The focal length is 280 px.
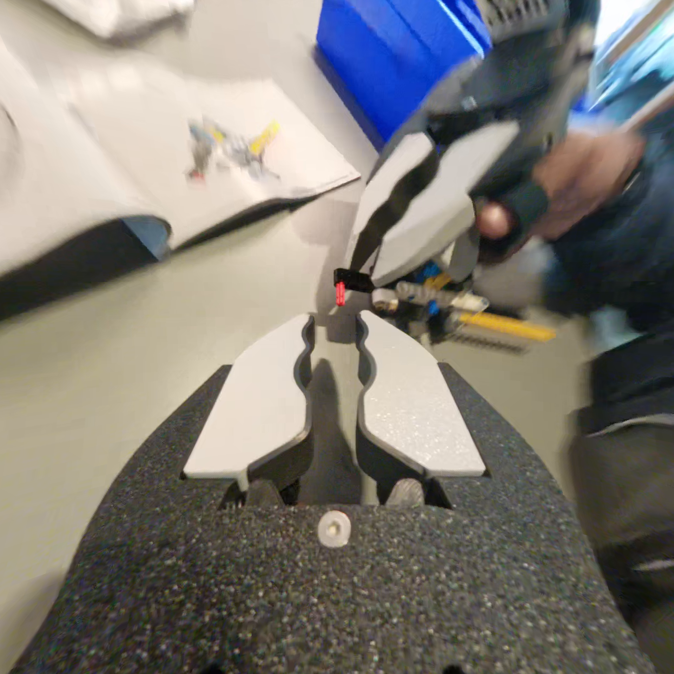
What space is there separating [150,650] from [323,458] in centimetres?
11.8

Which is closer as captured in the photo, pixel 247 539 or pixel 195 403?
pixel 247 539

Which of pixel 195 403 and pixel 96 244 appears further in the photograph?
pixel 96 244

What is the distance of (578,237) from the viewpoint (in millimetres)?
223

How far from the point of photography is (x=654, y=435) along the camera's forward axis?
210mm

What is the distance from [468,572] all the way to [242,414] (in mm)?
58

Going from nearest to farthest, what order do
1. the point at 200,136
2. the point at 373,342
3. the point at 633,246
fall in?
the point at 373,342 < the point at 200,136 < the point at 633,246

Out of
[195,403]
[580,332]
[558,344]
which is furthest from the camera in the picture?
[580,332]

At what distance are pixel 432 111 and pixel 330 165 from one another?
109 millimetres

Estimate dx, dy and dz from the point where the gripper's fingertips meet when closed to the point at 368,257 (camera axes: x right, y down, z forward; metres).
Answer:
(0.018, -0.035, 0.015)

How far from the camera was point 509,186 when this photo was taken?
13.0cm

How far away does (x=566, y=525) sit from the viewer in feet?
0.177

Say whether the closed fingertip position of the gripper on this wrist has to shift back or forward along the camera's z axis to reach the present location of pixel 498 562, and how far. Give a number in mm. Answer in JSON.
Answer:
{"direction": "back", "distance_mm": 98}

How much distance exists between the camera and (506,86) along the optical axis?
138 mm

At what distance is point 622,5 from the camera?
3.464 metres

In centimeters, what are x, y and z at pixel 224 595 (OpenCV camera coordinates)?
(-1.7, 3.9, 4.2)

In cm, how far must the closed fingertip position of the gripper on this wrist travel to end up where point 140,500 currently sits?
10.4

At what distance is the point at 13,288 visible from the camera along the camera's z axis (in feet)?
0.407

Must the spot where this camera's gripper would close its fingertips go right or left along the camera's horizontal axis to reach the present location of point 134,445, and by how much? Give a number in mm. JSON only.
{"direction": "left", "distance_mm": 85}

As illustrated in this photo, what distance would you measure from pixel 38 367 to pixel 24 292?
0.037 meters

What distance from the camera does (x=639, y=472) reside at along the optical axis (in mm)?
207

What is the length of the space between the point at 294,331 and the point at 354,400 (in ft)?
0.258

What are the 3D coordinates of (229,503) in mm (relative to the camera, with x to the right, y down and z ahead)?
(-23, 36, 60)

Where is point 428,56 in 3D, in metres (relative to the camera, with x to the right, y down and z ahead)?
(0.077, -0.237, 0.239)

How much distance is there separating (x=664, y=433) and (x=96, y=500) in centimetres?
34.5

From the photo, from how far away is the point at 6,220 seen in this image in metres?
0.104
